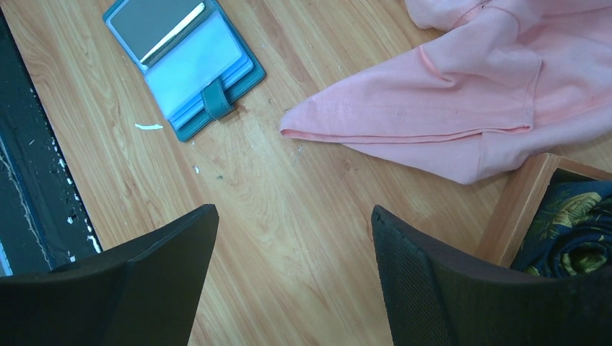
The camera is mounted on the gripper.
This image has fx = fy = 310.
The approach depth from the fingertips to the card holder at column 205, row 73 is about 162 millimetres.
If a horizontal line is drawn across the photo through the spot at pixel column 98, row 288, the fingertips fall above it.
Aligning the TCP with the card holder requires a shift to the left.
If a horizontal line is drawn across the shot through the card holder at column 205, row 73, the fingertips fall below it.
